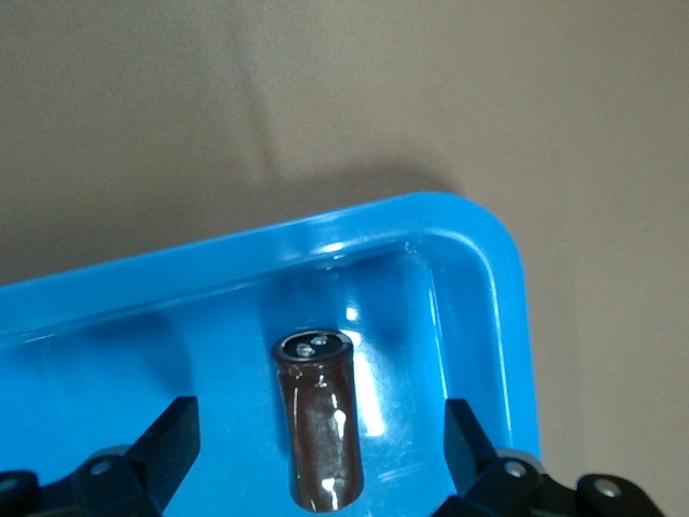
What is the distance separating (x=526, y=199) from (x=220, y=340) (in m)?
0.14

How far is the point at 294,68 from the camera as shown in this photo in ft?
0.47

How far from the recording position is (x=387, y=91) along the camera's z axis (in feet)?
0.50

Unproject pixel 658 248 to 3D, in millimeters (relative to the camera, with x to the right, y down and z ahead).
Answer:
(142, -7, 190)

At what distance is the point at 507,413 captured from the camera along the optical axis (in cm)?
15.5

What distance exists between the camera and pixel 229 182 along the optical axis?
0.15 meters

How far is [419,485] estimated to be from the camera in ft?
0.62

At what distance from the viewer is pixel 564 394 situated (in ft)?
0.65

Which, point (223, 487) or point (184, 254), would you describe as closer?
point (184, 254)

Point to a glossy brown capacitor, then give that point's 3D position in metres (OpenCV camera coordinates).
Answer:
(321,431), at (-0.009, 0.058, 0.143)

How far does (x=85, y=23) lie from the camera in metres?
0.13

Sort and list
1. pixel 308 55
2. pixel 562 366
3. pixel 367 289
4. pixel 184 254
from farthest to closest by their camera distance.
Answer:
pixel 562 366, pixel 367 289, pixel 308 55, pixel 184 254

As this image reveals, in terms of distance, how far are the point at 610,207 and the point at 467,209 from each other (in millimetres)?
89

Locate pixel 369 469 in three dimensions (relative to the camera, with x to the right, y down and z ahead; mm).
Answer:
(10, 91, 183)

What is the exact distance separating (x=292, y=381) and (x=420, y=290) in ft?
0.21

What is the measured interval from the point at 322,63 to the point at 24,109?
98 mm

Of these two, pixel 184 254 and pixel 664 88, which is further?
pixel 664 88

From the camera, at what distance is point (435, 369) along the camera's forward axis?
179 millimetres
